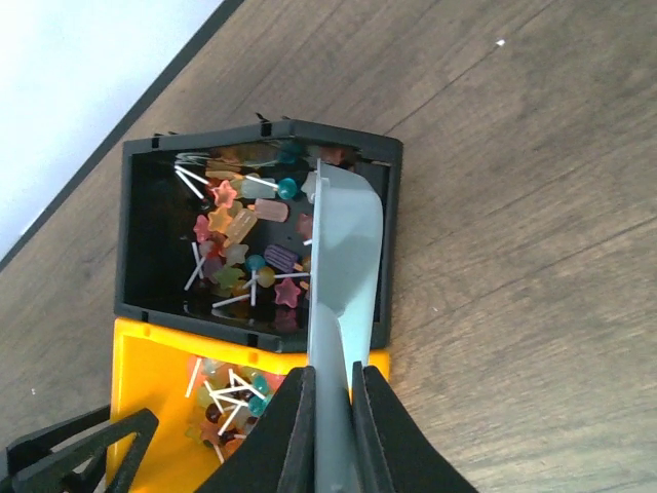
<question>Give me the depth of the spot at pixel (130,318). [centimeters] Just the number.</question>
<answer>26.7</answer>
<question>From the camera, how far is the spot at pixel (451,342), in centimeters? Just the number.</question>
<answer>24.1</answer>
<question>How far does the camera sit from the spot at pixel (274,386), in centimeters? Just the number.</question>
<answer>28.5</answer>
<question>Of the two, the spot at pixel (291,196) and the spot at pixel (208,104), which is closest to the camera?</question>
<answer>spot at pixel (291,196)</answer>
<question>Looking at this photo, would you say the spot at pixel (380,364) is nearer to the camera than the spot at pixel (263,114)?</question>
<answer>Yes.</answer>
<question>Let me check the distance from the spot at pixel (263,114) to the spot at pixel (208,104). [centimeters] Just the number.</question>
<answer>6.2</answer>
